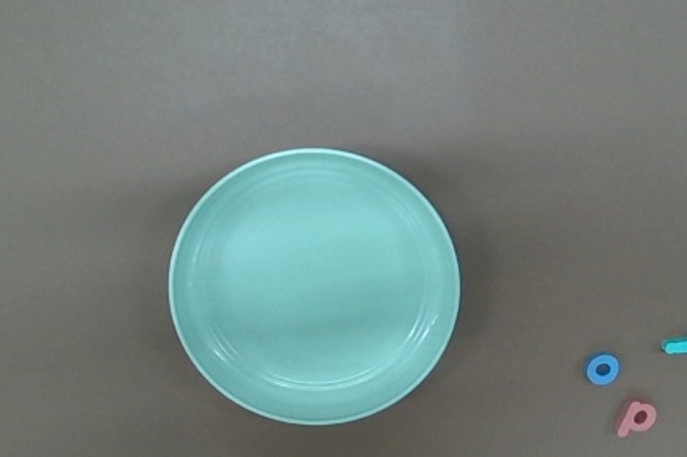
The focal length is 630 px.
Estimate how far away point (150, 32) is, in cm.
39.5
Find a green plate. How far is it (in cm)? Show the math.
Position in the image: (314, 267)
Edge pixels: (214, 186), (414, 386)
Size in pixels = √((414 - 214)² + (386 - 186)²) = 283 px
Physical size ≈ 19.6 cm
Depth = focal length × physical size / size in pixels = 630 × 19.6 / 283 = 43.6 cm
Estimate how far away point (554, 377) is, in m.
0.476
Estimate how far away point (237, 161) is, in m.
0.421
